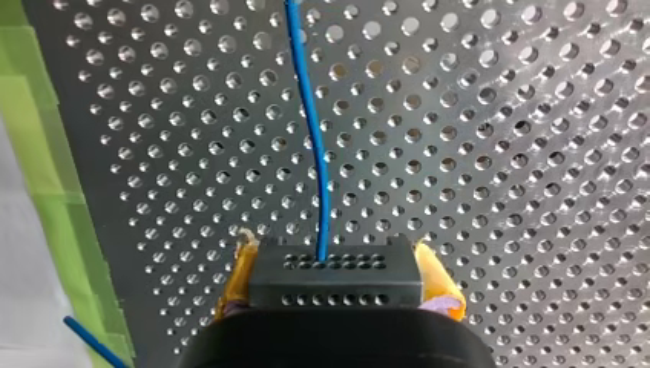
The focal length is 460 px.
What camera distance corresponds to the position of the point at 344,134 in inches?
10.90

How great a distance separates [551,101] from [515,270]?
4.50 inches

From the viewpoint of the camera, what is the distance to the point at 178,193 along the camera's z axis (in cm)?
30.6

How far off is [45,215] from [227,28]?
0.192 m

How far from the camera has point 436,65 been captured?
9.82 inches

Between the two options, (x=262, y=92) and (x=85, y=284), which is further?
(x=85, y=284)

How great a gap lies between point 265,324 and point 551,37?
22.7 centimetres

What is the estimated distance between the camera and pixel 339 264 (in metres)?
0.113

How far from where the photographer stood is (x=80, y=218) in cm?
32.3

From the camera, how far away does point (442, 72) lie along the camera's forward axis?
0.824ft

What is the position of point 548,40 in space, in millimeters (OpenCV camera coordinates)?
(114, -80, 238)

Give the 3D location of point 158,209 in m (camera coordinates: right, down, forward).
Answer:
(-0.114, 0.008, 0.312)

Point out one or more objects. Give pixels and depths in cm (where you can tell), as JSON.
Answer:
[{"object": "black perforated connector", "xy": [338, 279], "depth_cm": 10.5}, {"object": "blue cable", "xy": [318, 146]}]

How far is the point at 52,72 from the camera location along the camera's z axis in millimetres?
275

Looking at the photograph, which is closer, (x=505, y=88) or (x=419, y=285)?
(x=419, y=285)

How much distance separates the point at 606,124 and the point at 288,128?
17.8cm

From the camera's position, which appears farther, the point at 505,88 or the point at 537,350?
the point at 537,350

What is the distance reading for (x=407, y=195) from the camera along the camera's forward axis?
28.8 centimetres
